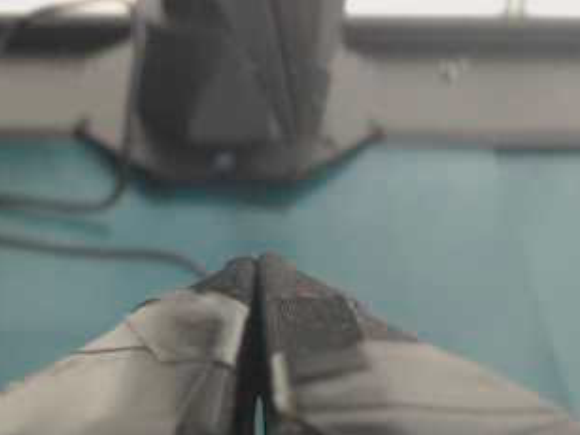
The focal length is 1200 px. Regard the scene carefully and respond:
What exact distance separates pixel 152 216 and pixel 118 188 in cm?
3.5

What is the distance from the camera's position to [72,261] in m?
0.686

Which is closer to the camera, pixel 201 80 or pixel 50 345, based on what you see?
pixel 50 345

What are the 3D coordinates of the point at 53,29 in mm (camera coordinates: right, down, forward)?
(-177, -141, 903)

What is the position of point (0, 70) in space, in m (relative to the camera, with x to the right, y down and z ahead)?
(-0.207, -0.105, 0.860)

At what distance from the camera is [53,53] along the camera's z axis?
881 millimetres

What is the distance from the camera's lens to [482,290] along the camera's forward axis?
0.676m

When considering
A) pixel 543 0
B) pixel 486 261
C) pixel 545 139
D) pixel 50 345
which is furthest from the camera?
pixel 543 0

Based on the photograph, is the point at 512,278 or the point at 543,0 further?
the point at 543,0

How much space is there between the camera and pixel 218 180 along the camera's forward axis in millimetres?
745

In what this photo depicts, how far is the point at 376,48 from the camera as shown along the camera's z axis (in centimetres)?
90.5

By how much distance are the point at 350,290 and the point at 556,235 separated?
137 mm

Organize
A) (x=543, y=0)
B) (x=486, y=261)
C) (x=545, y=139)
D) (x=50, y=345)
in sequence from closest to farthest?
(x=50, y=345), (x=486, y=261), (x=545, y=139), (x=543, y=0)

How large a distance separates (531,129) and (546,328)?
0.197m

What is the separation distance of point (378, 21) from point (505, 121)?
146 mm

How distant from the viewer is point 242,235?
2.328 ft

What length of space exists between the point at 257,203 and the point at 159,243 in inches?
2.75

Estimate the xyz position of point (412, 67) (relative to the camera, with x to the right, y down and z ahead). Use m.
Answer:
(0.090, -0.110, 0.882)

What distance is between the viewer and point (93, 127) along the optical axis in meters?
0.777

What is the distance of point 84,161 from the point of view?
2.512 feet

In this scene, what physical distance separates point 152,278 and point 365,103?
0.706ft

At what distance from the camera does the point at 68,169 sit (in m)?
0.759
